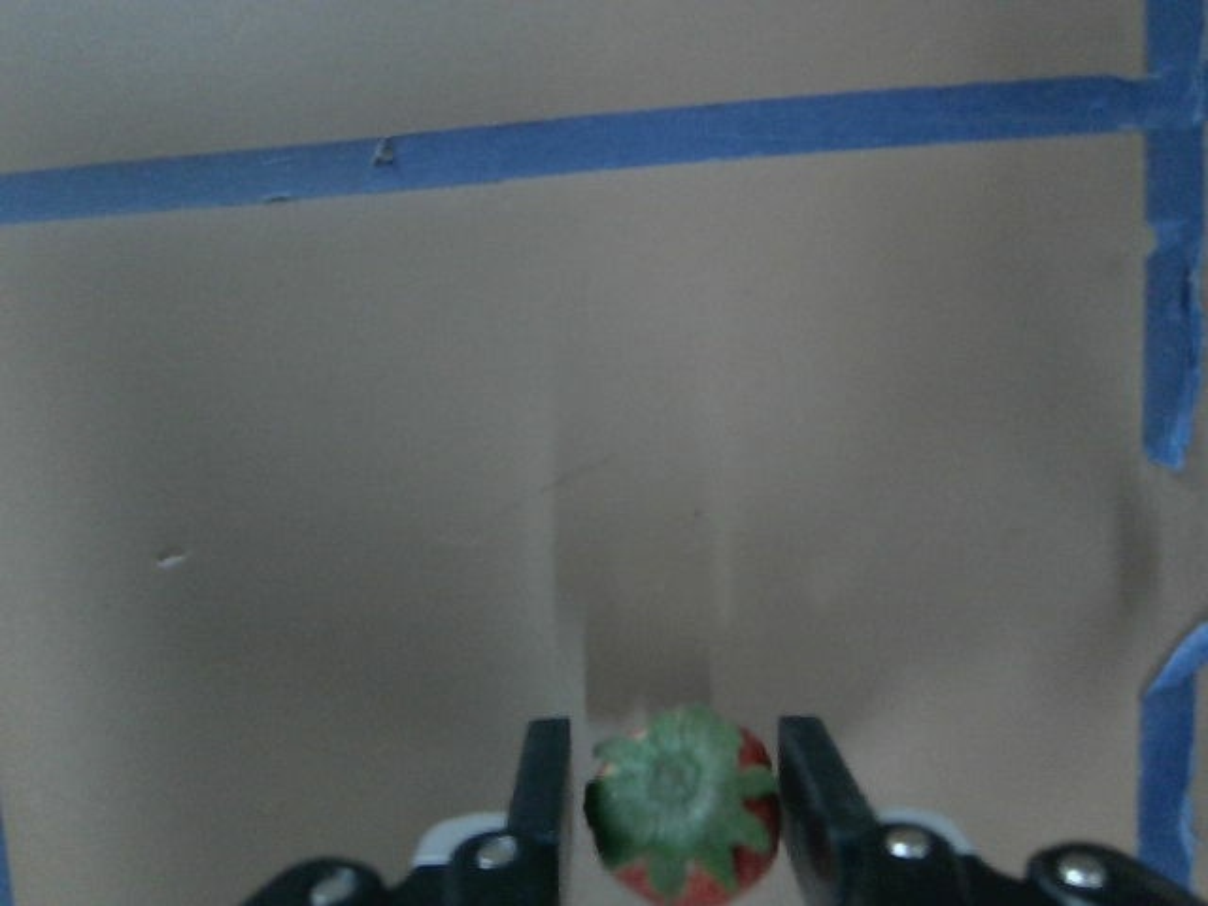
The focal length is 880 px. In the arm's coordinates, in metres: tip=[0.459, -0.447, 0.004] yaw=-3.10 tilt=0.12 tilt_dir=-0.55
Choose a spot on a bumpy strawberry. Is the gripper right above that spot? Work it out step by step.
Bumpy strawberry: pixel (682, 806)
Going straight down, the gripper lands at: (673, 771)
Gap right in the image ≈ 0.002 m
Gap up in the image ≈ 0.003 m
Image right, in the arm's axes = (cos(yaw), sin(yaw)) = (cos(-3.10), sin(-3.10)) = (-0.999, -0.042)
Image up, in the arm's axes = (-sin(yaw), cos(yaw)) = (0.042, -0.999)
Move = gap right × image right + gap up × image up = 0.002 × (-0.999, -0.042) + 0.003 × (0.042, -0.999) = (-0.002, -0.003) m
Goal = tip + move = (0.459, -0.447) + (-0.002, -0.003) = (0.457, -0.450) m
Length of the move = √((-0.002)² + (-0.003)²) = 0.004 m
Lined up (within 0.02 m)? 0.004 < 0.02, so yes
